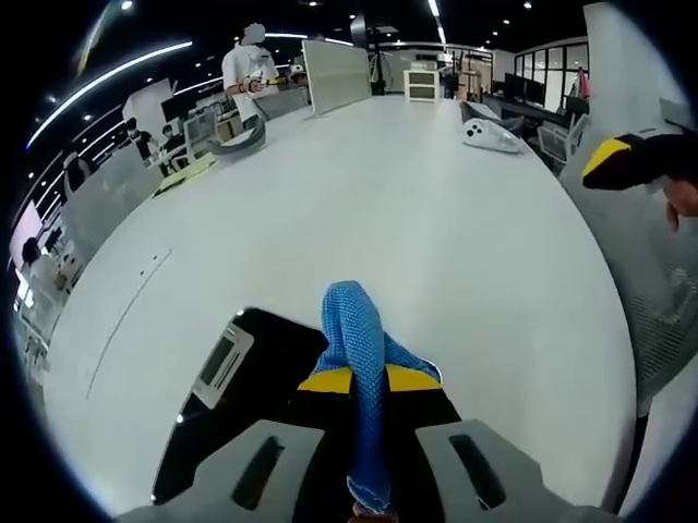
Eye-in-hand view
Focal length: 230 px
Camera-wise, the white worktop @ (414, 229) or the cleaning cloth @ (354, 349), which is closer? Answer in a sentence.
Out of the white worktop @ (414, 229) and the cleaning cloth @ (354, 349), closest to the camera is the cleaning cloth.
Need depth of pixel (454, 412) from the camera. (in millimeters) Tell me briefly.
In camera coordinates, pixel (454, 412) has a depth of 65mm.
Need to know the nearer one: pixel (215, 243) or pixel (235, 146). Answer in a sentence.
Checking pixel (215, 243) against pixel (235, 146), the one with less depth is pixel (215, 243).
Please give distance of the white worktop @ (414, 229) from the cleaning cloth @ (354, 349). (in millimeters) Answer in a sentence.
In the real scene, the white worktop @ (414, 229) and the cleaning cloth @ (354, 349) are separated by 151mm, point to point.
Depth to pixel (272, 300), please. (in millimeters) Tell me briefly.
Pixel (272, 300) sits 180mm from the camera.
